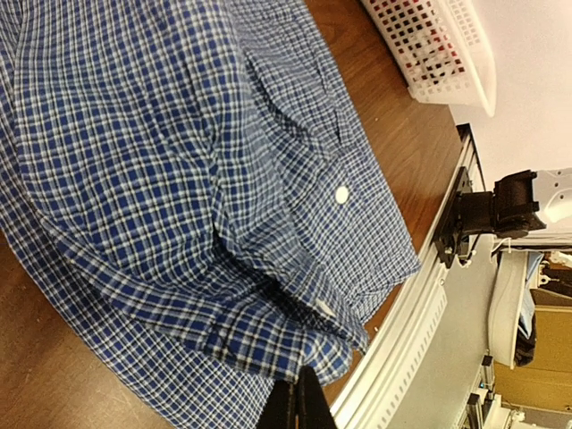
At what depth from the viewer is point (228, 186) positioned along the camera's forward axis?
0.494 ft

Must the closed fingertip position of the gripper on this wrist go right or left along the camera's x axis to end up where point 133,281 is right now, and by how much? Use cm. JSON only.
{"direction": "left", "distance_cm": 6.9}

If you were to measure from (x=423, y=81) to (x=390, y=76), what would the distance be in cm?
4.4

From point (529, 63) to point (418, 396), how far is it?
58.8 centimetres

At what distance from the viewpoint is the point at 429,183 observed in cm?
38.5

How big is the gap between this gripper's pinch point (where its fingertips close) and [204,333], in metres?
0.04

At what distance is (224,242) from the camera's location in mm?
154

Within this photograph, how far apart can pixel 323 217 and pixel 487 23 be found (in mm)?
502

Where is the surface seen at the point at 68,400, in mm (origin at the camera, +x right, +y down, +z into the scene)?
(-124, 98, 114)

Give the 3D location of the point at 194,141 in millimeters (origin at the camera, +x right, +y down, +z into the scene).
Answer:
(-49, -40, 139)

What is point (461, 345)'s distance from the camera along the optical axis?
47.6cm

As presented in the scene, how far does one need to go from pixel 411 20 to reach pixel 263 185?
278 millimetres

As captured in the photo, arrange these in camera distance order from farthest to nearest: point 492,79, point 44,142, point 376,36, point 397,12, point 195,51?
point 492,79, point 376,36, point 397,12, point 195,51, point 44,142

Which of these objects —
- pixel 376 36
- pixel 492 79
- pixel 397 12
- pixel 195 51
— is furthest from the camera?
pixel 492 79

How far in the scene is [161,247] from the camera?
0.420ft

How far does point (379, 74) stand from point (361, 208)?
0.18m

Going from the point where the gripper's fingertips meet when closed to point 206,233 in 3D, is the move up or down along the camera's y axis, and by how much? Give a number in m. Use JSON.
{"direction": "up", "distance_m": 0.048}

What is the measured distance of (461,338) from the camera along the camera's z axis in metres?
0.47

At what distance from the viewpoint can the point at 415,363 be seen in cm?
34.6

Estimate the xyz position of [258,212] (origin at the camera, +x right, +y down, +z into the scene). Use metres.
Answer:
(-0.019, -0.006, 0.167)

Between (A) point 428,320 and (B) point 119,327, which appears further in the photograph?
(A) point 428,320

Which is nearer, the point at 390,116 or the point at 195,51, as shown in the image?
the point at 195,51

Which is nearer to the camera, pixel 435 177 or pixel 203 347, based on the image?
pixel 203 347

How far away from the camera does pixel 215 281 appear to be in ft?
0.48

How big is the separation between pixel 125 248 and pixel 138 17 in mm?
120

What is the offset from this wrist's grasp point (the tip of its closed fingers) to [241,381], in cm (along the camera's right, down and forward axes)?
(-3.3, 4.5, 7.5)

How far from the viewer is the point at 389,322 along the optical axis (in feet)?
1.01
